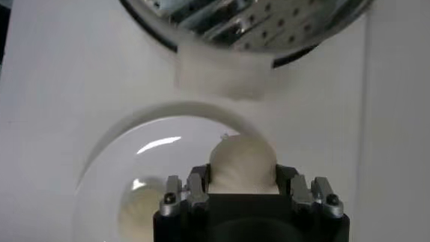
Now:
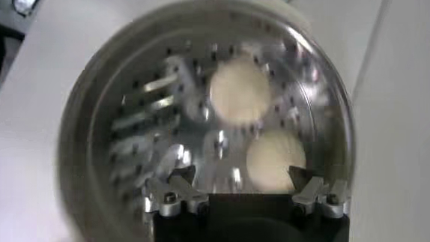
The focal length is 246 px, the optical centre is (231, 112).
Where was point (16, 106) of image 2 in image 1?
[25, 34]
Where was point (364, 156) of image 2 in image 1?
[385, 38]
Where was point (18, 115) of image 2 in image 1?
[29, 42]
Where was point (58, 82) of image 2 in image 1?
[60, 6]
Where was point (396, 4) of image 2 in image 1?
out of view
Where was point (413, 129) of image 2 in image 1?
out of view
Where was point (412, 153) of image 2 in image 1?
out of view
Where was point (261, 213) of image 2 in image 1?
on the gripper
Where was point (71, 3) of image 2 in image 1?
out of view
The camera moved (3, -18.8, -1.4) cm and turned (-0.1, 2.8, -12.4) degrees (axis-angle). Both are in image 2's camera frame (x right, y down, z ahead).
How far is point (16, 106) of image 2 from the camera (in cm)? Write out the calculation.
In image 1: (25, 34)
Lens distortion: small
With the camera's turn undone = (25, 34) rotated by (0.1, -2.8, 12.4) degrees = (27, -15)
Shift in y = -15 − 106 = -121 px
Pixels from centre = -15 − 112 = -127 px
Depth = (focal length × move down − pixels from centre × move ahead) / shift = (246 × (-18.8) − (-127) × (-1.4)) / (-121) = (-4624.8 − 177.8) / (-121) = -4802.6 / (-121) = 39.7 cm
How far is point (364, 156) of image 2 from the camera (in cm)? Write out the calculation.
In image 1: (385, 38)
Lens distortion: small
With the camera's turn undone = (385, 38) rotated by (0.1, -2.8, 12.4) degrees = (381, 72)
Shift in y = 72 − 156 = -84 px
Pixels from centre = 72 − 112 = -40 px
Depth = (focal length × move down − pixels from centre × move ahead) / shift = (246 × (-18.8) − (-40) × (-1.4)) / (-84) = (-4624.8 − 56) / (-84) = -4680.8 / (-84) = 55.7 cm
